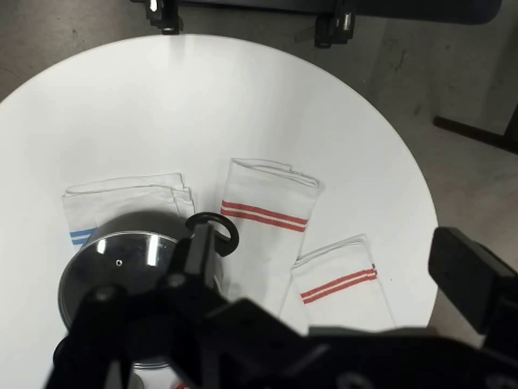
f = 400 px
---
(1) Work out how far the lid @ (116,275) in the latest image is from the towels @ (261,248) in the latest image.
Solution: 24.8 centimeters.
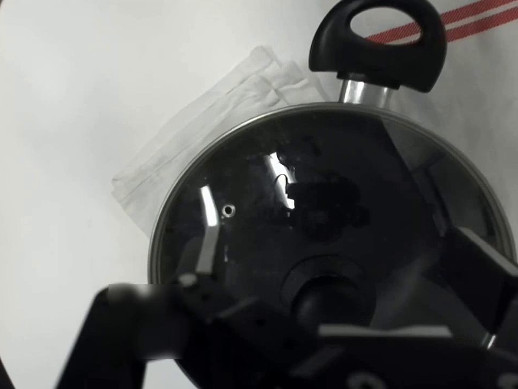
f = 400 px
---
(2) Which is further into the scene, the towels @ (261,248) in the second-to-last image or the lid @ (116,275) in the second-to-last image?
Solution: The towels.
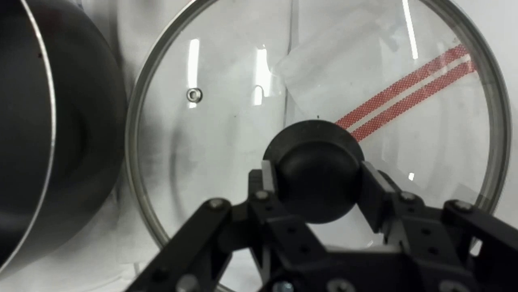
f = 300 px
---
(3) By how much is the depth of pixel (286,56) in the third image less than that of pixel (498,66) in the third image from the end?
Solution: 108.9 centimeters.
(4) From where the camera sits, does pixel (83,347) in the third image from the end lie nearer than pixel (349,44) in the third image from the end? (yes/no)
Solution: Yes.
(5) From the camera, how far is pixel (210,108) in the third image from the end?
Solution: 61.8 centimeters.
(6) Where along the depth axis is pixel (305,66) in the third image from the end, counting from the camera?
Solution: 60.6 centimeters.
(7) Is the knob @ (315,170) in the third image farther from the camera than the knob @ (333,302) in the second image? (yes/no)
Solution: No.
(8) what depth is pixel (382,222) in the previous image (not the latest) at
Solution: 26.1 centimeters.
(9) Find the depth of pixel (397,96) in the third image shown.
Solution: 25.1 centimeters.
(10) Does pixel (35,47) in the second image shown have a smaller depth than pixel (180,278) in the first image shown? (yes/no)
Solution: No.
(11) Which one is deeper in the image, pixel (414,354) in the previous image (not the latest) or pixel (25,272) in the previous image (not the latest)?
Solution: Pixel (25,272) in the previous image (not the latest).
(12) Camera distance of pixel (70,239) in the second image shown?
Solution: 41.7 centimeters.
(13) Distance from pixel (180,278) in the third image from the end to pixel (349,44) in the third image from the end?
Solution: 131.1 centimeters.
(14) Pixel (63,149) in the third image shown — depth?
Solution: 16.7 centimeters.
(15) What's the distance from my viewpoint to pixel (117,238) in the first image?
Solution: 56.5 centimeters.
